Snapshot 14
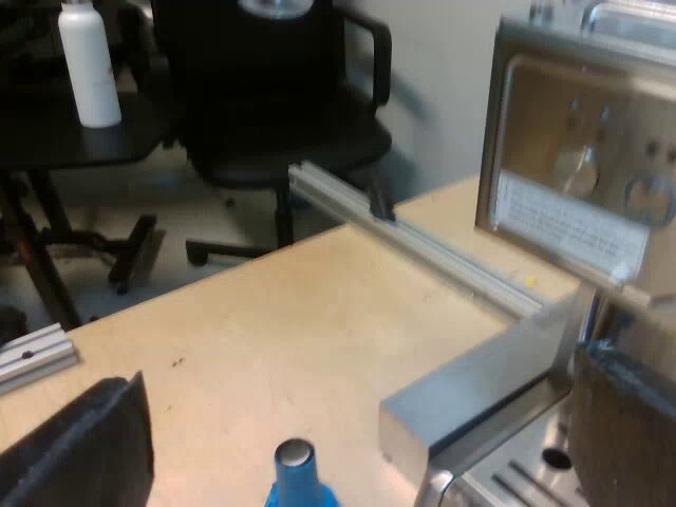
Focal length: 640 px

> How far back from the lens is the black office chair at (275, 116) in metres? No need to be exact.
Approximately 1.58 m.
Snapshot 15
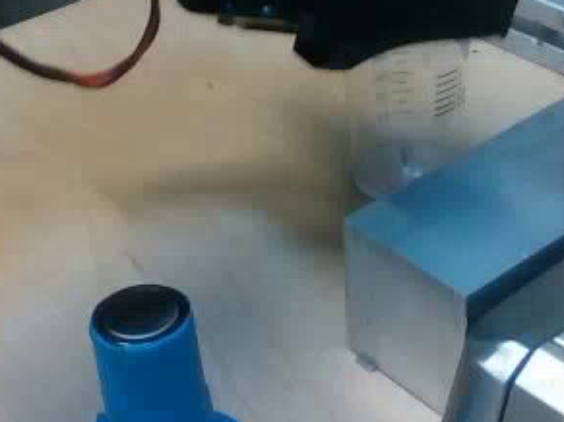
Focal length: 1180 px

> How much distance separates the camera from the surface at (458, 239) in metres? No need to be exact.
Approximately 0.33 m.
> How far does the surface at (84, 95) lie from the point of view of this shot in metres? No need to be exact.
Approximately 0.52 m.
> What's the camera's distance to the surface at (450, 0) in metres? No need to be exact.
Approximately 0.35 m.
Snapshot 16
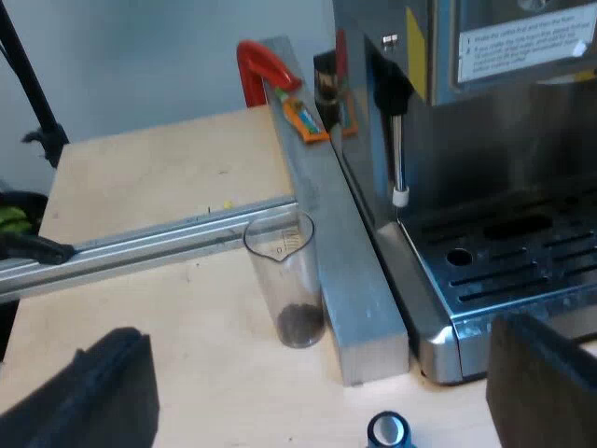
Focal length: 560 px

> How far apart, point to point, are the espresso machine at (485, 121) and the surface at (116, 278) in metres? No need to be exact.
Approximately 0.36 m.
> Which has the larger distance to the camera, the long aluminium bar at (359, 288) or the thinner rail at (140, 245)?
The thinner rail.
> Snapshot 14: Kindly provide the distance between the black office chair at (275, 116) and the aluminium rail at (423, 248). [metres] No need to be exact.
Approximately 1.02 m.
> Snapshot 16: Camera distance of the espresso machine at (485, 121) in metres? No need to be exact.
Approximately 0.43 m.
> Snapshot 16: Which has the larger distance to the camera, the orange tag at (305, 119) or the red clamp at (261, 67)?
The red clamp.
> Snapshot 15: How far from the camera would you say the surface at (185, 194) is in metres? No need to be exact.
Approximately 0.45 m.
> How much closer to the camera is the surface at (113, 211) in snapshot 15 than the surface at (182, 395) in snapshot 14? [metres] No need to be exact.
0.08 m.
